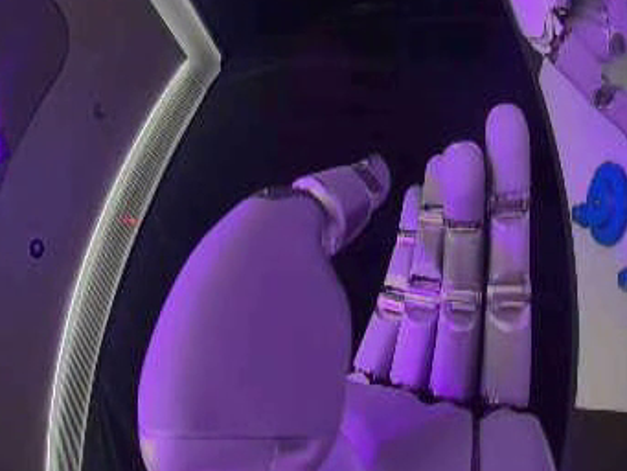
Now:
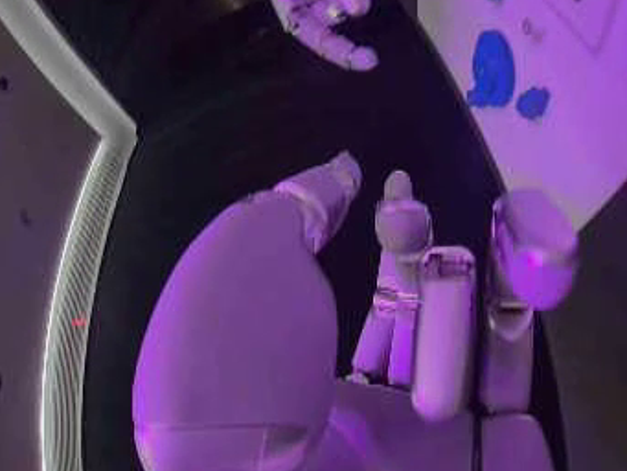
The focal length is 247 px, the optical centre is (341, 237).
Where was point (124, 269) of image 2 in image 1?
[182, 191]
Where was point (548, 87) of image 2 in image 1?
out of view
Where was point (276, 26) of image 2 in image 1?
[385, 6]
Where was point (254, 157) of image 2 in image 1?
[334, 135]
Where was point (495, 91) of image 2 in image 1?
[604, 228]
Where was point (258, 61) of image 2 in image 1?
[356, 37]
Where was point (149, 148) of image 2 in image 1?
[231, 83]
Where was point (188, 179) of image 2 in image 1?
[264, 130]
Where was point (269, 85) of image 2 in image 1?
[363, 66]
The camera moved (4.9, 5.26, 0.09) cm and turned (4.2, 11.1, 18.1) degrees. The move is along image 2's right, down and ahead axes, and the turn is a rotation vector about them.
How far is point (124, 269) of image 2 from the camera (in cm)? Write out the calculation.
Match in image 1: (182, 191)
Lens distortion: too large to triangulate
Depth ≈ 91.8 cm
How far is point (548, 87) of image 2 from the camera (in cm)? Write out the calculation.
Match in image 1: out of view, so can't triangulate
Depth ≈ 13.7 cm
